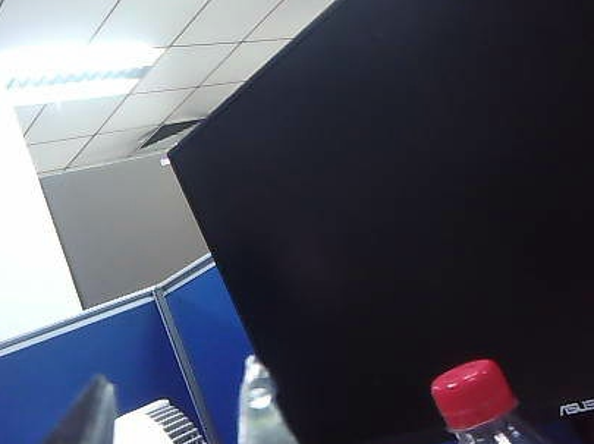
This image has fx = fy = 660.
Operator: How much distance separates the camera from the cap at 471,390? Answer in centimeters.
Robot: Maybe 24.3 centimetres.
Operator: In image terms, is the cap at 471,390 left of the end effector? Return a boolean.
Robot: false
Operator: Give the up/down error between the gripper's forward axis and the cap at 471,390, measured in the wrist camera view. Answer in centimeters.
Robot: Shift 12.8 centimetres down to line up.
